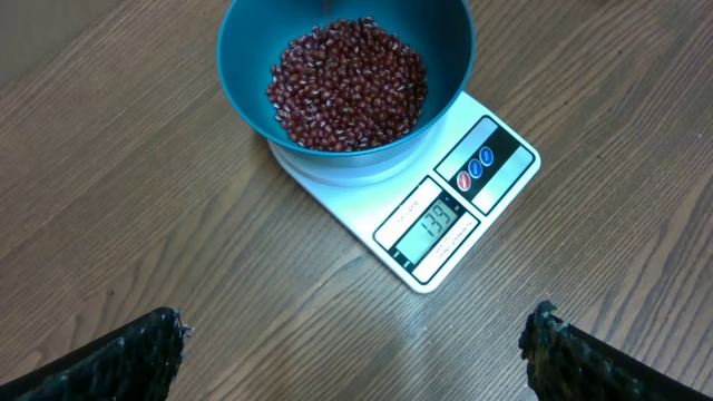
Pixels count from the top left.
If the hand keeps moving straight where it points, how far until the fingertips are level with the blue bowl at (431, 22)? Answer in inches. 9.2 inches.
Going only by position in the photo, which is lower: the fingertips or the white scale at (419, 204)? The fingertips.
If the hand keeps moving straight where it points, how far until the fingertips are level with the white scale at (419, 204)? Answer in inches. 7.1 inches.
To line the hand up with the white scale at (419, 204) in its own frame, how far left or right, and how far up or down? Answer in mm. Right by 47 millimetres and down by 53 millimetres.
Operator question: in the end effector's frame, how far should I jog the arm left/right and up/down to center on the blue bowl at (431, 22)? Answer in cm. Right by 5.5 centimetres and up by 7.4 centimetres.
